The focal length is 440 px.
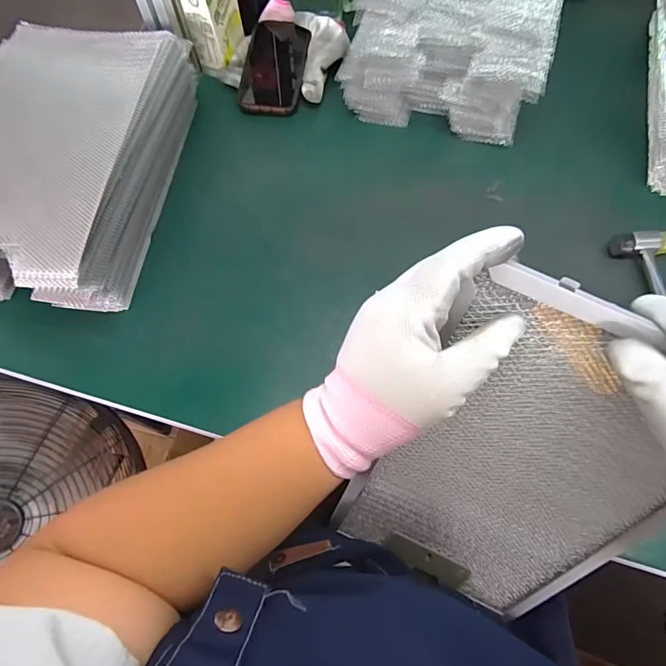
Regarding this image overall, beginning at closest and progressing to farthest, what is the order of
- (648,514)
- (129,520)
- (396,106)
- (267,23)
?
(129,520) → (648,514) → (396,106) → (267,23)

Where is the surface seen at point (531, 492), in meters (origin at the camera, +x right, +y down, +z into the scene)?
(0.155, 0.125, 0.330)

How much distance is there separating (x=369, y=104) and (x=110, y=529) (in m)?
0.555

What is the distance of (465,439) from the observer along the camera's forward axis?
12.51 inches

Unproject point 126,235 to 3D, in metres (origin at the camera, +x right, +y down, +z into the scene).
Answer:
(-0.225, -0.105, 0.485)

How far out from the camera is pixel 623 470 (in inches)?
11.35

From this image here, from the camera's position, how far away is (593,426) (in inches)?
10.85

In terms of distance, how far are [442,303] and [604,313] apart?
89 millimetres

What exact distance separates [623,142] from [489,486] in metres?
0.476

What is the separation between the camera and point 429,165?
1.977ft

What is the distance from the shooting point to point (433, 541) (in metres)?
0.410

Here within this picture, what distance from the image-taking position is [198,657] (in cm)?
18.1

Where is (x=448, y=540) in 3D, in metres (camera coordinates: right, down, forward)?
(0.110, 0.198, 0.401)

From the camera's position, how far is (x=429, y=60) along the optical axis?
54.1 centimetres

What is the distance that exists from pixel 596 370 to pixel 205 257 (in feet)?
1.349

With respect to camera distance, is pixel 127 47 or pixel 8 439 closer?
pixel 127 47

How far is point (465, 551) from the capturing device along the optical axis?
0.399 meters

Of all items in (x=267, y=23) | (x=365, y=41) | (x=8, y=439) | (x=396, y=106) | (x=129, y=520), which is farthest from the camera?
(x=8, y=439)

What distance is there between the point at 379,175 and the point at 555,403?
427 mm

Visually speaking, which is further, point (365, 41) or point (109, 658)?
point (365, 41)

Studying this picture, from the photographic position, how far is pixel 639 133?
1.863 ft

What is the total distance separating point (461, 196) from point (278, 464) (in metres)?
0.460

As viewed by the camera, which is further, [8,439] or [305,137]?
[8,439]
